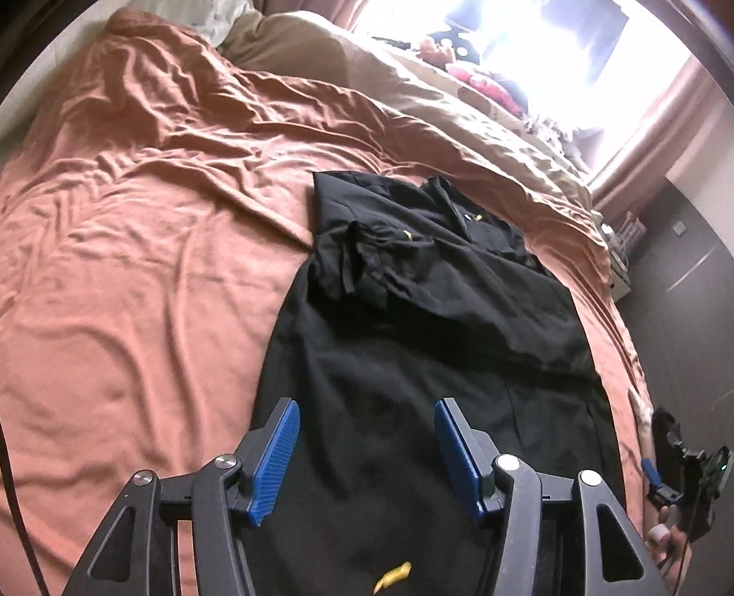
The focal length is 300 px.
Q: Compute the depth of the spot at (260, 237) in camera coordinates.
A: 12.8 in
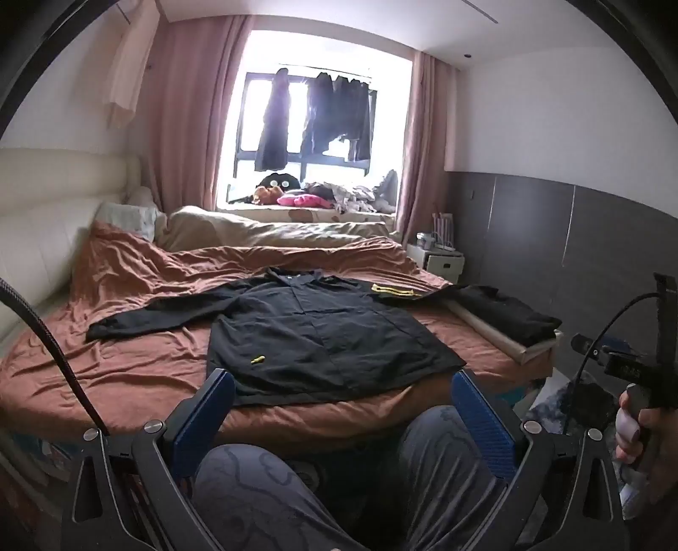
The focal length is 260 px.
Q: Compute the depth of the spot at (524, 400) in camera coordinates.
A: 27.0 in
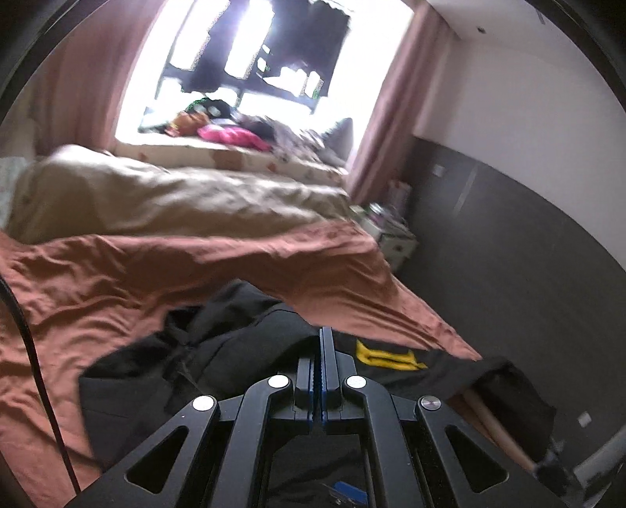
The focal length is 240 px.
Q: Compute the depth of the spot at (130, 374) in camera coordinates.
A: 11.3 in
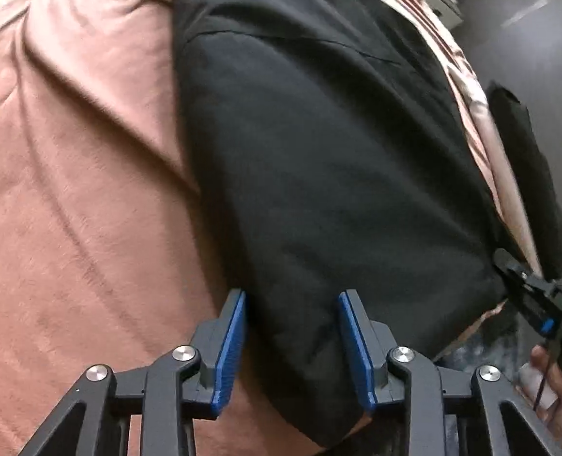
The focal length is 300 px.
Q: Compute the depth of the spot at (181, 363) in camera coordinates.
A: 2.9 in
